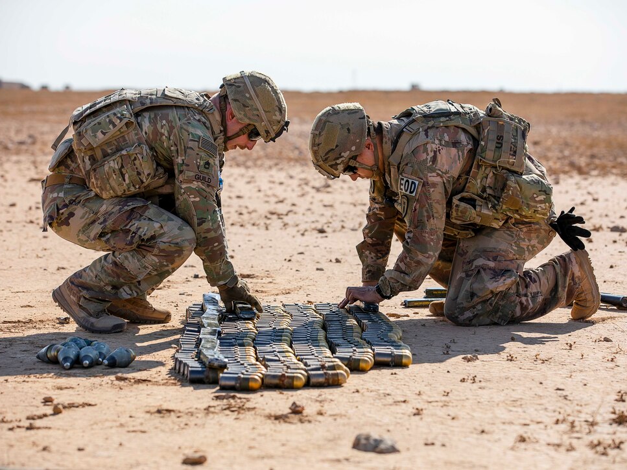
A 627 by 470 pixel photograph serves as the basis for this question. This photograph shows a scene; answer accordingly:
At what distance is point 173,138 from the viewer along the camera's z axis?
677 centimetres

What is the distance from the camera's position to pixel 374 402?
5.13 meters

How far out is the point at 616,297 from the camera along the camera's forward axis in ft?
25.6

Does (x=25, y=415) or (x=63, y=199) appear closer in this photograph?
(x=25, y=415)

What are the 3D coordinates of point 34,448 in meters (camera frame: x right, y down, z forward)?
(-1.47, 1.12, 4.42)

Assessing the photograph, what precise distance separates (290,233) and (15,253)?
12.4 ft

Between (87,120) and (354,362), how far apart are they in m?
3.02

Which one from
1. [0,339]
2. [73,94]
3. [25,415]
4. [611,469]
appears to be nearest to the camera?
[611,469]

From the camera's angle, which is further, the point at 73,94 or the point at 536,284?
the point at 73,94

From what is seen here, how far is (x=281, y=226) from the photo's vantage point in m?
12.7

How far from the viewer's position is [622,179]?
17.5 metres

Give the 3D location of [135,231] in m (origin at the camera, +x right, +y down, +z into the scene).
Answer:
(-1.45, -0.03, 6.83)

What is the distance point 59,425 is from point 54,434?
15 cm

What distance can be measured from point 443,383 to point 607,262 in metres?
5.20

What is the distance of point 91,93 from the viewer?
60.0m

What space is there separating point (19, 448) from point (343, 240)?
7515mm

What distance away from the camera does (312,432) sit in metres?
4.62

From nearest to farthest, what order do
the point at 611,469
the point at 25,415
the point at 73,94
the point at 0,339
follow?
the point at 611,469 → the point at 25,415 → the point at 0,339 → the point at 73,94

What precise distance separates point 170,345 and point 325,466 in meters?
2.79

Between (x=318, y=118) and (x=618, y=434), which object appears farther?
(x=318, y=118)

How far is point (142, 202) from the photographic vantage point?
22.8 ft

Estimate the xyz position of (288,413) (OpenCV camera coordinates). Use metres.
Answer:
(-0.15, 1.05, 4.94)

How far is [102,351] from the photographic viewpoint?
20.0ft
